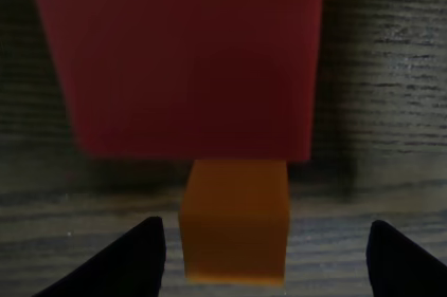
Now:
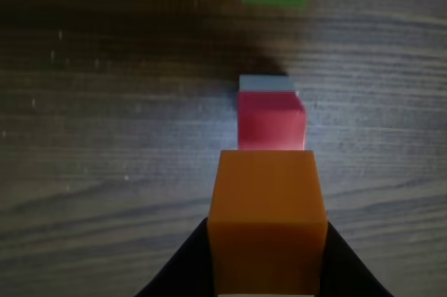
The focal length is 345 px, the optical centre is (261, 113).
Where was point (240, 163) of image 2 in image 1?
moved
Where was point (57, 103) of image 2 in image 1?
out of view
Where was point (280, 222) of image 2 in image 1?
moved
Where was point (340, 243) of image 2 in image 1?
on the gripper
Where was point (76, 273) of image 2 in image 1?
out of view
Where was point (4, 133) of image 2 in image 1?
out of view
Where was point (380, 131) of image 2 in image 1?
out of view
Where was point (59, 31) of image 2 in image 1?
out of view
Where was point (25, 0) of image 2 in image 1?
out of view
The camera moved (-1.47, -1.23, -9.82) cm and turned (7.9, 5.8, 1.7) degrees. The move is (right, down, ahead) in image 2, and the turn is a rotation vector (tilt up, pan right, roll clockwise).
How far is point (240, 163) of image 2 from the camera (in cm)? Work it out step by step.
Match in image 1: it moved, so can't triangulate
Estimated depth ≈ 9.5 cm
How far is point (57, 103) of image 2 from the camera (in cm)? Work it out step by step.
Match in image 1: out of view, so can't triangulate
Estimated depth ≈ 17.0 cm
